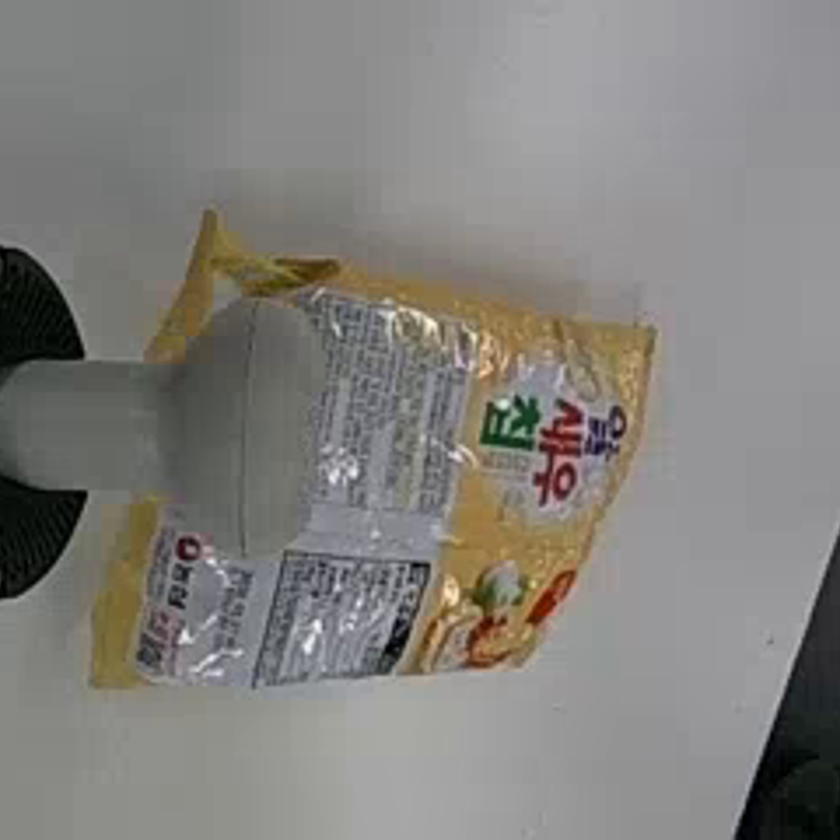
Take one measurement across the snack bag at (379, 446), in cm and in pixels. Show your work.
Physical span ≈ 15.8 cm
Edges: (319, 677), (422, 285)
Span in the image = √((422 − 319)² + (677 − 285)²) = 405 px
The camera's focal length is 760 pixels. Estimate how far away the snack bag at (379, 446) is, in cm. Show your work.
Depth = focal length × physical span / span in the image = 760 × 15.8 / 405 = 29.6 cm
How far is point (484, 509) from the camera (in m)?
0.308
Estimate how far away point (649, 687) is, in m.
0.474
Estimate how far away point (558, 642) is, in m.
0.432
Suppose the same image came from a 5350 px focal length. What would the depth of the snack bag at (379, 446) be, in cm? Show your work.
Depth = focal length × physical span / span in the image = 5350 × 15.8 / 405 = 208.7 cm
